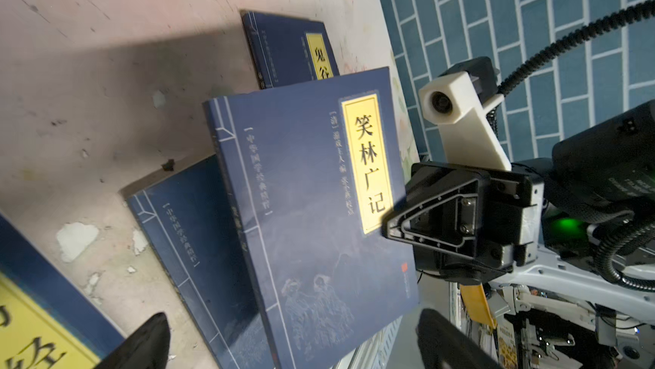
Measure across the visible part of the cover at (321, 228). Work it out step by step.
Physical size ≈ 18.0 cm
Edge pixels: (296, 85), (344, 355)
Size in the image = √((344 − 296)² + (355 − 85)²) = 274 px
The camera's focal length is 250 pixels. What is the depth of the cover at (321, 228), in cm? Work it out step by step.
Depth = focal length × physical size ÷ size in the image = 250 × 18.0 ÷ 274 = 16.4 cm
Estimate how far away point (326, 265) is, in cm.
17.4
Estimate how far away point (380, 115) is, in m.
0.188
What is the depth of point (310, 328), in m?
0.171
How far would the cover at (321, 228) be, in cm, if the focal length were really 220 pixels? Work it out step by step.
Depth = focal length × physical size ÷ size in the image = 220 × 18.0 ÷ 274 = 14.5 cm
